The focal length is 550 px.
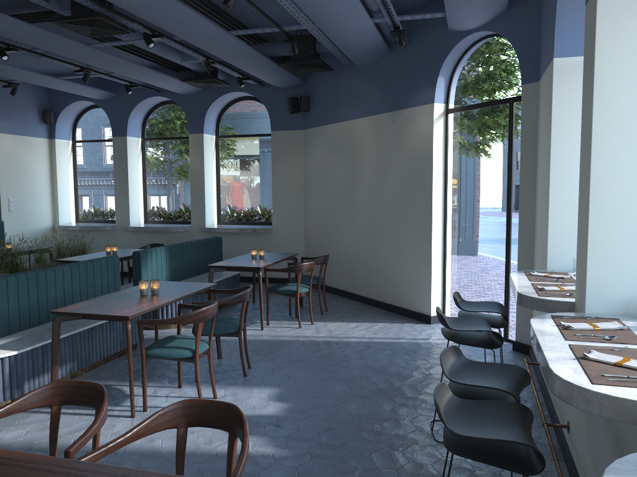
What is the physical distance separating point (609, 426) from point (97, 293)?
16.1 feet

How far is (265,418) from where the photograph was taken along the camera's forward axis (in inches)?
158

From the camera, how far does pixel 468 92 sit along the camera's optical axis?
6345 millimetres

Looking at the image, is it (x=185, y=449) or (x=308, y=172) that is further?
(x=308, y=172)

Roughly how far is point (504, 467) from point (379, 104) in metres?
6.12

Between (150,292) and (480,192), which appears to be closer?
(150,292)

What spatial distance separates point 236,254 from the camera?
32.7ft

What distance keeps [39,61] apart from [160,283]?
6360 millimetres

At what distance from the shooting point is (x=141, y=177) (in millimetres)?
10854

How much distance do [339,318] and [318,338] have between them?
0.95 m

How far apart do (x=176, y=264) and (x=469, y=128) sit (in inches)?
160

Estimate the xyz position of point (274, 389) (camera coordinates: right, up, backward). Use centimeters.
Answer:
(-37, -126, -460)

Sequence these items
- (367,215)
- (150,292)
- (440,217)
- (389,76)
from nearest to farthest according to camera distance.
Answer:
1. (150,292)
2. (440,217)
3. (389,76)
4. (367,215)

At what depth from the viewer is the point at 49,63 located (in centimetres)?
967

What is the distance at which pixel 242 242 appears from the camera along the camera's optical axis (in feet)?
32.6

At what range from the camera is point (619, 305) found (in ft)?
9.50

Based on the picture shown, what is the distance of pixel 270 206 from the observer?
10250mm

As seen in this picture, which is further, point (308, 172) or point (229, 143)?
point (229, 143)

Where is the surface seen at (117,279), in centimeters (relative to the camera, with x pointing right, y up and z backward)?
(-221, -45, -607)

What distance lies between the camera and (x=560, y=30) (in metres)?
4.27

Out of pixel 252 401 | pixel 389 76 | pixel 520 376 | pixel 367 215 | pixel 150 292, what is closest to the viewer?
pixel 520 376

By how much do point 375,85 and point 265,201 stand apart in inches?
139

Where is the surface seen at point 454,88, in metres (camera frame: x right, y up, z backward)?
(1.61, 1.78, -6.54)
